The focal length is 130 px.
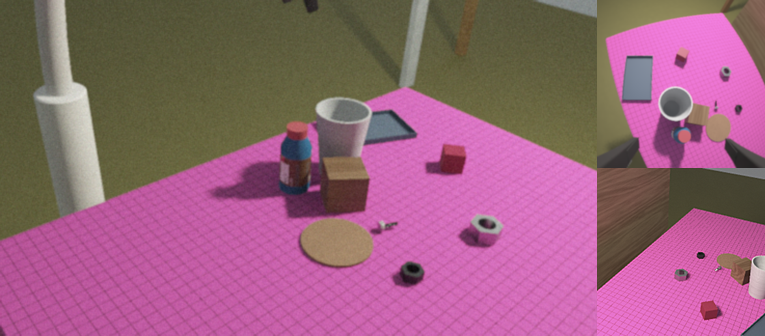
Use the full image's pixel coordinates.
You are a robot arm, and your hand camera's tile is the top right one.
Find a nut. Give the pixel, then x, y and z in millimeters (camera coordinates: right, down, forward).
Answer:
(737, 109), at (201, 89, 430)

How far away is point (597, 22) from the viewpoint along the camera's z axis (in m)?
1.413

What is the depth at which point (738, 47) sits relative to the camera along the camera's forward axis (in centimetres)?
53.7

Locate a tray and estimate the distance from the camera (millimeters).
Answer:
[637,78], 414 millimeters

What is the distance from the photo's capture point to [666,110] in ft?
1.306

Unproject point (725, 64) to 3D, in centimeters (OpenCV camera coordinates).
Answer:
(17.5, -7.8, 49.3)

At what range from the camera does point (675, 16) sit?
1622mm

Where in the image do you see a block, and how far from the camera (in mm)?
[698, 115], 357 mm

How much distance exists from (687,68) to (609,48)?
301 mm

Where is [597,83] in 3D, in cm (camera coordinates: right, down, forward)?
(-88.6, -2.6, 119.2)

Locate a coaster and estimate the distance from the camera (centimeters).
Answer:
[718, 127], 40.9 centimeters

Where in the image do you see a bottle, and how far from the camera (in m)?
(681, 135), 0.290 m

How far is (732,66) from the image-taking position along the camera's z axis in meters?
0.497

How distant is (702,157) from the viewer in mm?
374

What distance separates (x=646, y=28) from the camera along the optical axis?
483 millimetres

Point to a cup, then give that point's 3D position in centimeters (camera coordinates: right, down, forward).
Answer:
(675, 103), at (-1.8, 6.3, 40.9)

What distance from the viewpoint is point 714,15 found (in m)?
0.575
